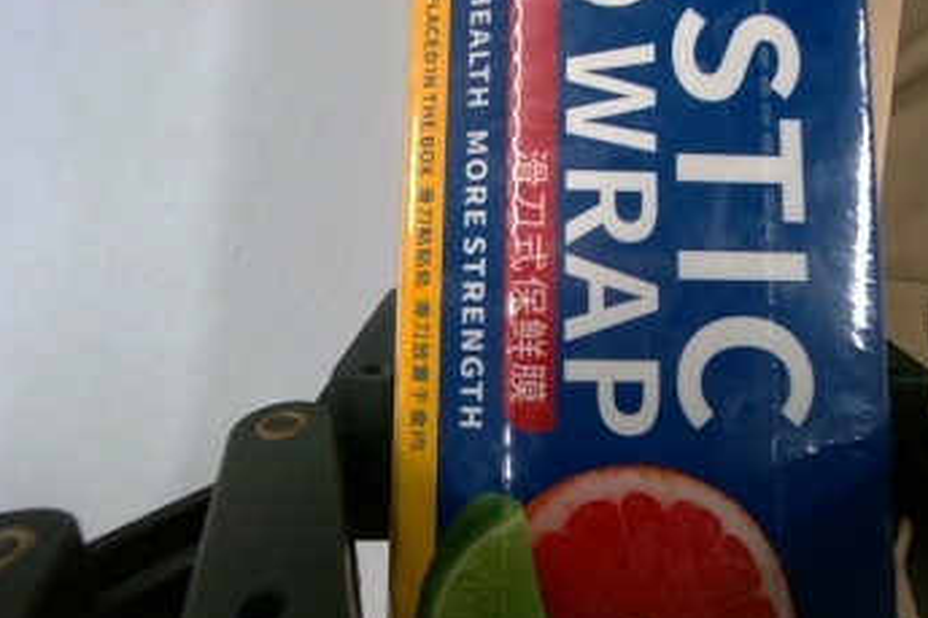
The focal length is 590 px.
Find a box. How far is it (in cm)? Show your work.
Position in the image: (646, 322)
Edges: (400, 310), (878, 310)
Apparent size = 878 - 400 = 478 px
Real size ≈ 5.6 cm
Depth = focal length * real size / apparent size = 590 * 5.6 / 478 = 6.9 cm
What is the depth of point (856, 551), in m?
0.065
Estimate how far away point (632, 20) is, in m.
0.071
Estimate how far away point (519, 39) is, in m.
0.071
